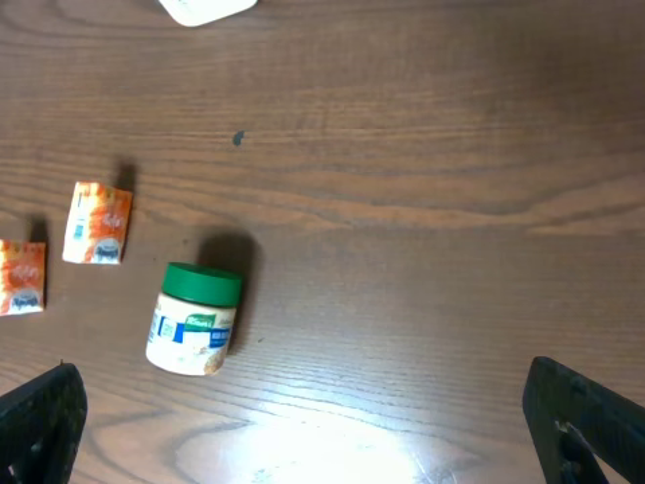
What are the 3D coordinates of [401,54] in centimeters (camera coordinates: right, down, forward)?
(6.8, -16.4, 38.4)

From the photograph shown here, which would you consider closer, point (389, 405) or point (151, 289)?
point (389, 405)

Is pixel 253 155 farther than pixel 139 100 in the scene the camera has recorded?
No

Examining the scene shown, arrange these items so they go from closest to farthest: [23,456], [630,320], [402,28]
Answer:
[23,456] → [630,320] → [402,28]

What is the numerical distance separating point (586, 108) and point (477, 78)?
0.279 ft

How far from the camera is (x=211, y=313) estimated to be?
0.348 meters

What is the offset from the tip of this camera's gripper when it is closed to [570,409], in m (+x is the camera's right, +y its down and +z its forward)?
(0.050, -0.004, -0.014)

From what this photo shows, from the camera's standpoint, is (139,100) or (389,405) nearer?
(389,405)

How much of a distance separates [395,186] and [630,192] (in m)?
0.173

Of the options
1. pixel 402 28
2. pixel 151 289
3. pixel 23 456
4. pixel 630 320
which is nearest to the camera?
pixel 23 456

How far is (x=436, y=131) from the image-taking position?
0.373 m

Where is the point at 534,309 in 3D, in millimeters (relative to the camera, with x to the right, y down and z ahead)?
(163, 53, 347)

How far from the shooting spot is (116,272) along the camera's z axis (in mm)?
434

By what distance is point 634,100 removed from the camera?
0.341 meters

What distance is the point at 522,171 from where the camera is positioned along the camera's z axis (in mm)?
356

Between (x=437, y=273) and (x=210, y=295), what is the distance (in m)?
0.186

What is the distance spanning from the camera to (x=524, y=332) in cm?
34.8

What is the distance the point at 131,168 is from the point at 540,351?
1.343 ft

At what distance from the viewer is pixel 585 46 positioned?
35.2 centimetres

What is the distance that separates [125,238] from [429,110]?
1.037 ft

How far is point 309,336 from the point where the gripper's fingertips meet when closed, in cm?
29.5

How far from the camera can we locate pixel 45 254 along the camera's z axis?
1.481ft

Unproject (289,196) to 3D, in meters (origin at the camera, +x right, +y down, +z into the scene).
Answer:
(-0.031, -0.041, 0.398)

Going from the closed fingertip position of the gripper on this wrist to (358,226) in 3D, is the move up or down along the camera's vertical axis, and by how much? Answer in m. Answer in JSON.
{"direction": "up", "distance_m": 0.048}

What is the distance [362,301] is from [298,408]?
0.110m

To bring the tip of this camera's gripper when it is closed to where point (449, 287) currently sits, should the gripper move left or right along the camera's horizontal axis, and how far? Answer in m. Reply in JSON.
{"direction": "right", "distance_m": 0.109}

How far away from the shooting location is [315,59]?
15.80 inches
